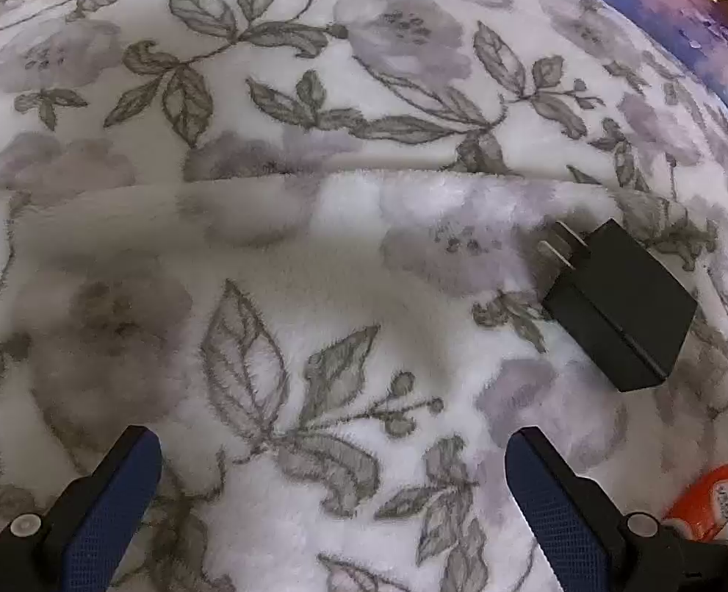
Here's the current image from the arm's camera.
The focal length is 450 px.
Taking the point at (x=89, y=326) as the reference, how far behind it is the point at (x=442, y=204) in depth? In millimeters, please. Answer in a sentence. Answer: With the point at (x=89, y=326) set to zero depth, the point at (x=442, y=204) sits at 26 millimetres.
Taking the point at (x=567, y=511) as the reference, how far behind it is the point at (x=81, y=474) in depth? In millimeters, please. Answer in a sentence. Answer: With the point at (x=567, y=511) set to zero depth, the point at (x=81, y=474) sits at 36 millimetres.
Taking the point at (x=368, y=162) as the reference, how far behind it is the point at (x=599, y=45) in depth? In millimeters, please. Answer in a sentence. Answer: With the point at (x=368, y=162) set to zero depth, the point at (x=599, y=45) sits at 58 millimetres.
